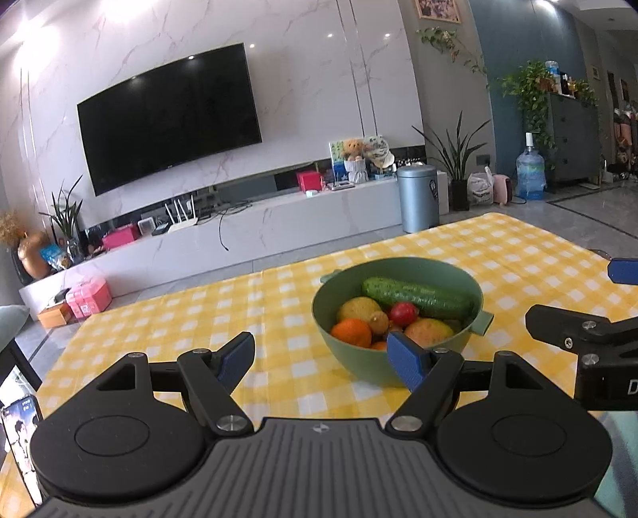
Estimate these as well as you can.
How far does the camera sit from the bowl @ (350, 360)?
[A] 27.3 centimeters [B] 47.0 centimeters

[A] 27.3 centimeters

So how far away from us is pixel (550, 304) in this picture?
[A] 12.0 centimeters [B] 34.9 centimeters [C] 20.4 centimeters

[B] 34.9 centimeters

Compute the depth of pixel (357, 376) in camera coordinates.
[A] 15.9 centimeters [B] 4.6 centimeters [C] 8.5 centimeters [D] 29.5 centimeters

[D] 29.5 centimeters

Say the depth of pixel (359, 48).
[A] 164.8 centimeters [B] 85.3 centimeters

[A] 164.8 centimeters

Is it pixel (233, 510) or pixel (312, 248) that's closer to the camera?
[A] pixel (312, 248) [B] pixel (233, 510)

[B] pixel (233, 510)

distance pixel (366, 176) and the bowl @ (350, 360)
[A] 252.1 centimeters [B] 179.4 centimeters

[B] 179.4 centimeters

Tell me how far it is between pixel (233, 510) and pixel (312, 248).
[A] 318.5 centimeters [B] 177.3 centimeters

[B] 177.3 centimeters

